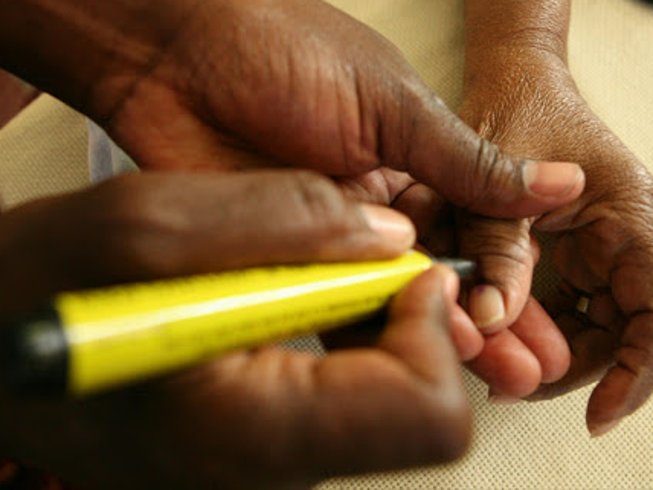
viewer distance to the spot at column 23, row 238: 18.8 cm
the spot at column 371, row 249 depth beyond the spot at column 414, row 409: 3.6 cm
range the spot at column 84, row 220 to the yellow marker pen seen at column 194, row 321: 3.9 cm
